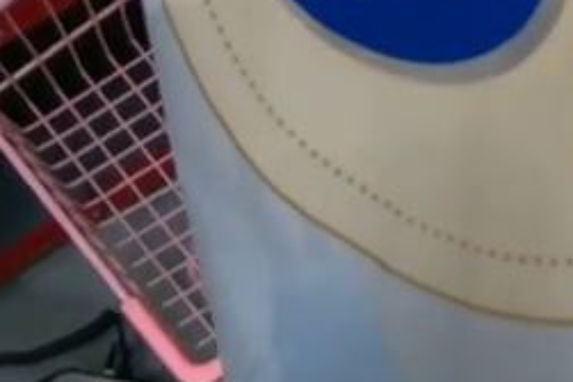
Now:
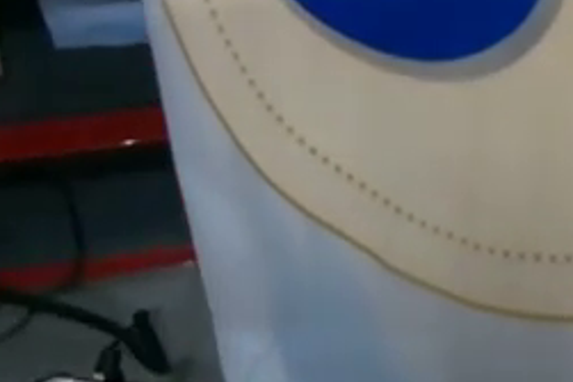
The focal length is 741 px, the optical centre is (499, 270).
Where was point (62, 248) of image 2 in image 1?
out of view
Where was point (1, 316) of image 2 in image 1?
out of view
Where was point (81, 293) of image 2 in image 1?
out of view
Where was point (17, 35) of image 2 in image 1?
out of view
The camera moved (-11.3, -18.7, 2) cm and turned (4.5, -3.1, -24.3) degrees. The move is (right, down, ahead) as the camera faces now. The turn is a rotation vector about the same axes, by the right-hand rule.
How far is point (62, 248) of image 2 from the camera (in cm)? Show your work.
Match in image 1: out of view, so can't triangulate
Estimated depth: about 107.5 cm
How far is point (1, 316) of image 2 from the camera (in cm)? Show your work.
Match in image 1: out of view, so can't triangulate
Estimated depth: about 111.7 cm
